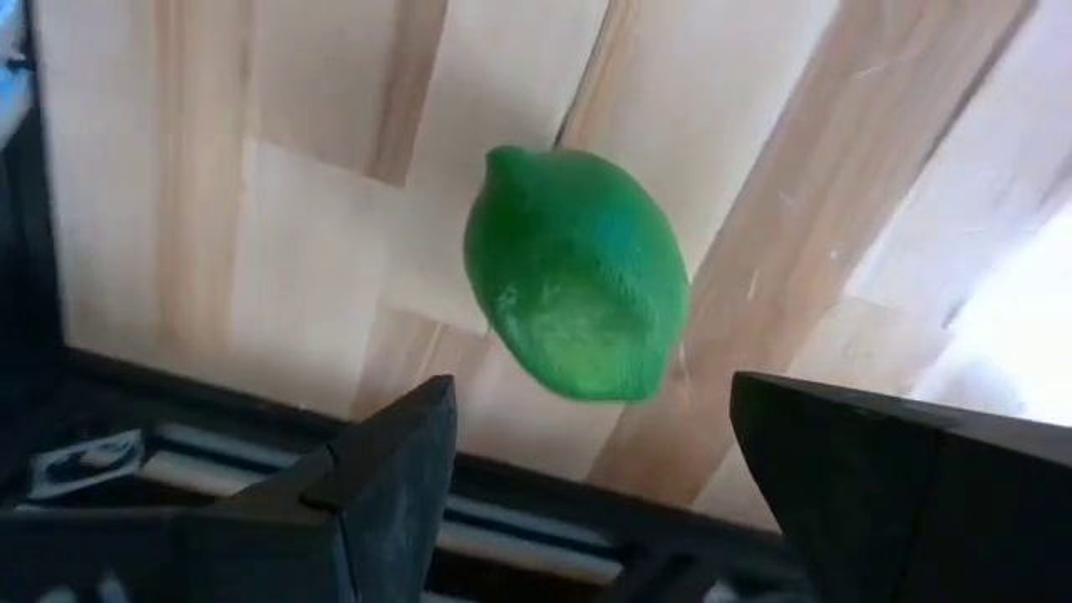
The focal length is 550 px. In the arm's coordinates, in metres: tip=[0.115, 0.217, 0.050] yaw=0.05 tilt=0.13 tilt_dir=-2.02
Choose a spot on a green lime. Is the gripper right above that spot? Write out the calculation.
Green lime: pixel (577, 300)
Where the gripper would land: (597, 358)
Offset right in the picture ≈ -0.004 m
Offset up in the picture ≈ 0.014 m
Picture right, in the arm's axes = (cos(yaw), sin(yaw)) = (cos(0.05), sin(0.05)) = (0.999, 0.050)
Picture up, in the arm's axes = (-sin(yaw), cos(yaw)) = (-0.050, 0.999)
Move = offset right × picture right + offset up × picture up = -0.004 × (0.999, 0.050) + 0.014 × (-0.050, 0.999) = (-0.005, 0.014) m
Target = tip + move = (0.115, 0.217) + (-0.005, 0.014) = (0.110, 0.231) m
Distance to move = √((-0.005)² + 0.014²) = 0.015 m
Lined up (within 0.02 m)? 0.015 < 0.02, so yes
